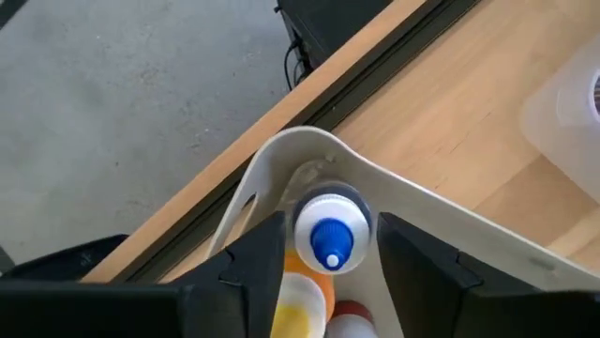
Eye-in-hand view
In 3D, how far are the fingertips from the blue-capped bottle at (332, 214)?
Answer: approx 11 mm
